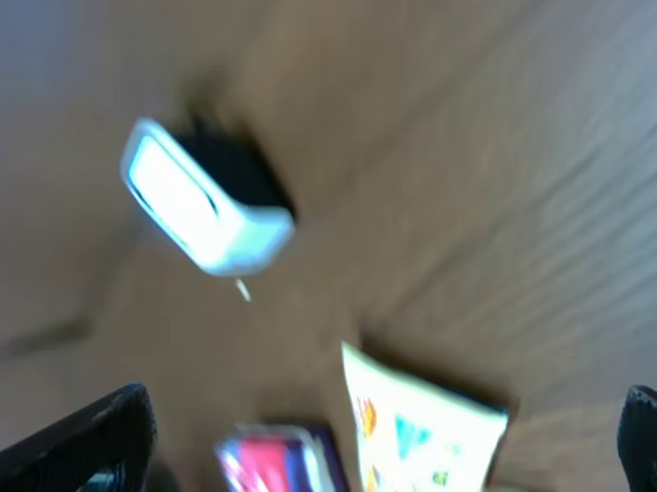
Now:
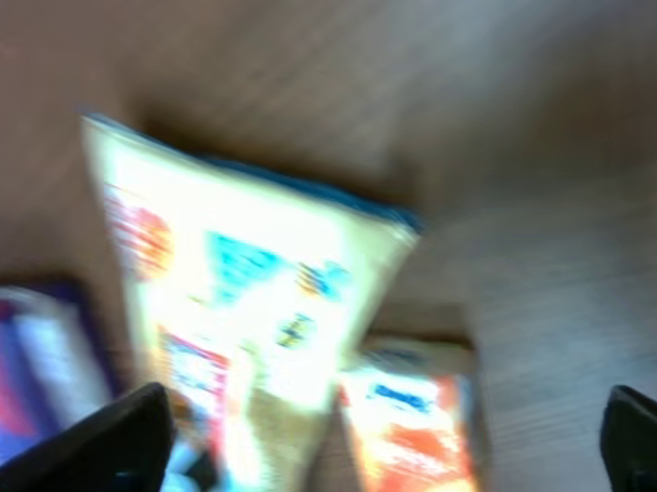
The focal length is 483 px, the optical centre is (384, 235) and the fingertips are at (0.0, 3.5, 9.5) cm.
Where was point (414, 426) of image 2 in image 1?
out of view
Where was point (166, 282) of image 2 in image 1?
[377, 438]
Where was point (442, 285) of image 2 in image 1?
[535, 456]
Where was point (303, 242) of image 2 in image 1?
[445, 424]
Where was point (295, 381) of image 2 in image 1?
out of view
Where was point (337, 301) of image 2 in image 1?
[466, 460]
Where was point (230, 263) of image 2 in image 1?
[407, 433]
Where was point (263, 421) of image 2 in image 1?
out of view
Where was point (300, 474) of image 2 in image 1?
out of view
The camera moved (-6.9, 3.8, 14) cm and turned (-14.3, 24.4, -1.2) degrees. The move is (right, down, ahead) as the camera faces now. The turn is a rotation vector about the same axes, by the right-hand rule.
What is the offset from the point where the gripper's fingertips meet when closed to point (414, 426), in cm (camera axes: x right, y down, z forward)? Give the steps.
In image 1: out of view, so can't triangulate
Depth by eye ~ 18.7 cm
Right of the camera = (x - centre x) * depth / focal length = (414 - 384) * 18.7 / 483 = 1.2 cm
Down from the camera = (y - centre y) * depth / focal length = (426 - 235) * 18.7 / 483 = 7.4 cm
From the fingertips = (right, down, depth) - fingertips = (1.2, 7.4, 18.7) - (0.0, 3.5, 9.5) = (1.2, 3.9, 9.2) cm
Between the fingers? no
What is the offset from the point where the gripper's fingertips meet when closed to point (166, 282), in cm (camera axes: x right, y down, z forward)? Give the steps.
In image 1: (377, 438)
Lens distortion: small, but there's too little parallax to triangulate reliably
Depth by eye ~ 19.2 cm
Right of the camera = (x - centre x) * depth / focal length = (166 - 384) * 19.2 / 483 = -8.7 cm
Down from the camera = (y - centre y) * depth / focal length = (282 - 235) * 19.2 / 483 = 1.9 cm
From the fingertips = (right, down, depth) - fingertips = (-8.7, 1.9, 19.2) - (0.0, 3.5, 9.5) = (-8.7, -1.6, 9.7) cm
Between the fingers? no
